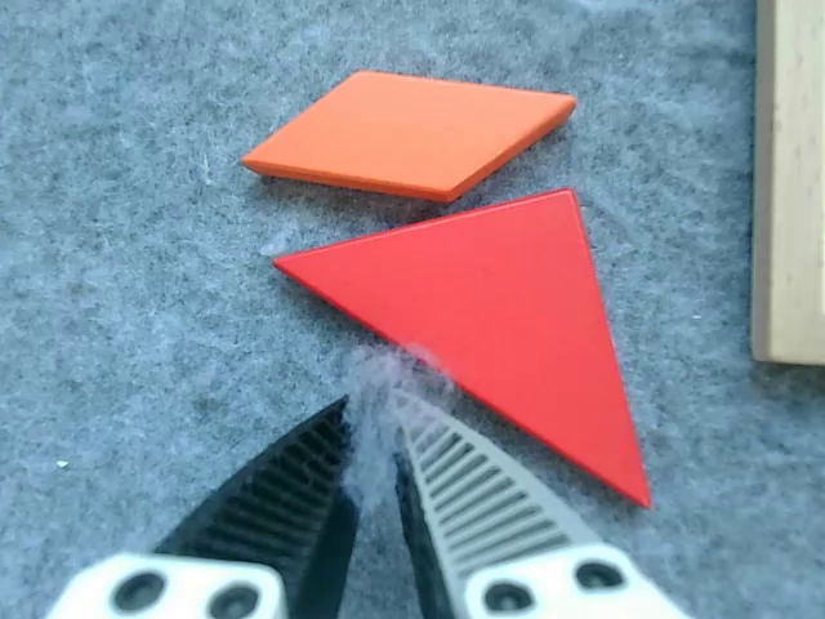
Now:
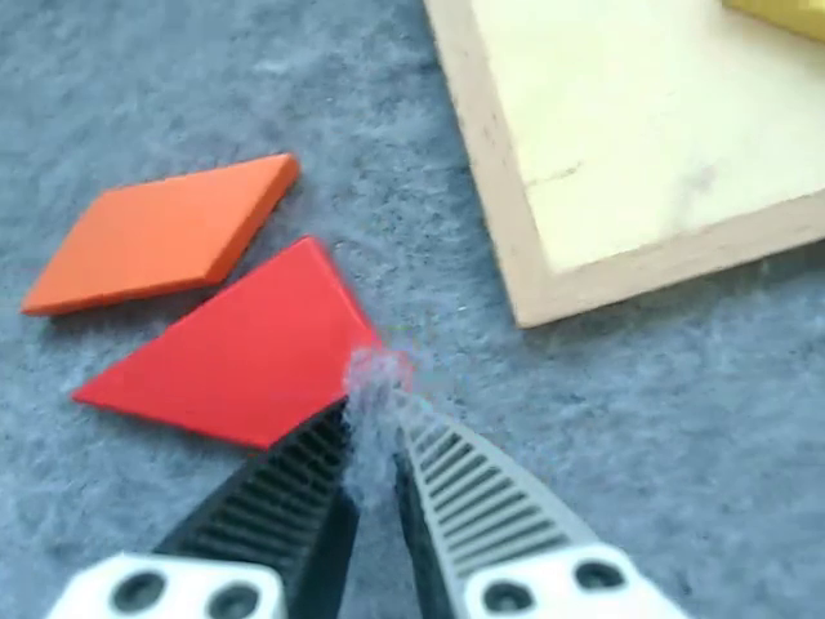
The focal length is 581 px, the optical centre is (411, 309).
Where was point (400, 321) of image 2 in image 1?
[623, 307]
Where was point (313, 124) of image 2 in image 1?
[596, 75]
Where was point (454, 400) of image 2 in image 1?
[656, 404]
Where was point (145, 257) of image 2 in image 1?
[391, 153]
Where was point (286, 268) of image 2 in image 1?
[533, 213]
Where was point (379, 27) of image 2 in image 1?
[701, 1]
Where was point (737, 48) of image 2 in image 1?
out of view
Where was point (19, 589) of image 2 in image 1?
[147, 430]
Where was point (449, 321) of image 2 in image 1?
[677, 325]
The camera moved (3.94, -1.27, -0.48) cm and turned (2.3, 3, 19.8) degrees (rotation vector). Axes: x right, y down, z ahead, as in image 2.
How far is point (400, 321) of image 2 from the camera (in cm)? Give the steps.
In image 1: (623, 307)
Lens distortion: small
With the camera's turn undone = (623, 307) rotated by (-2.3, -3, -19.8) degrees = (580, 264)
Parallax in x = 580 - 400 = 180 px
Pixels from centre = 580 - 411 = 169 px
Depth = (focal length · move right - pixels from centre · move ahead) / parallax = (581 · 3.94 - 169 · (-0.48)) / 180 = (2289.14 - (-81.12)) / 180 = 2370.26 / 180 = 13.2 cm
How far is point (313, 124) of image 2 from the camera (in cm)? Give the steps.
In image 1: (596, 75)
Lens distortion: small
With the camera's turn undone = (596, 75) rotated by (-2.3, -3, -19.8) degrees = (478, 62)
Parallax in x = 478 - 313 = 165 px
Pixels from centre = 478 - 411 = 67 px
Depth = (focal length · move right - pixels from centre · move ahead) / parallax = (581 · 3.94 - 67 · (-0.48)) / 165 = (2289.14 - (-32.16)) / 165 = 2321.3 / 165 = 14.1 cm
